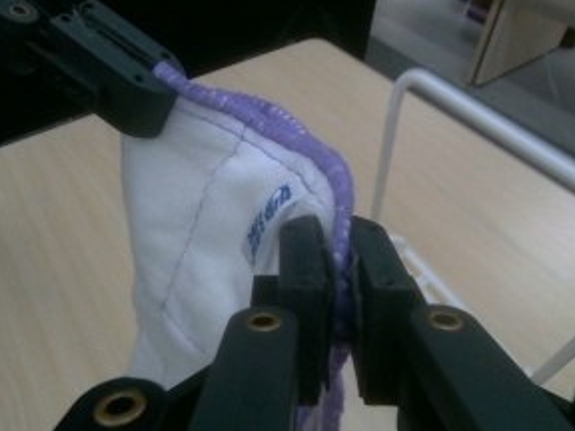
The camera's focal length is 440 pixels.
more distant: the spot at pixel column 472, row 346 or the spot at pixel column 304, row 144: spot at pixel column 304, row 144
deeper of the spot at pixel column 422, row 244 and the spot at pixel column 202, row 54: spot at pixel column 202, row 54
closer to camera (the spot at pixel column 410, row 332 vs the spot at pixel column 184, row 246): spot at pixel column 410, row 332
measured depth of the spot at pixel column 186, row 136 (centimetres): 13.6
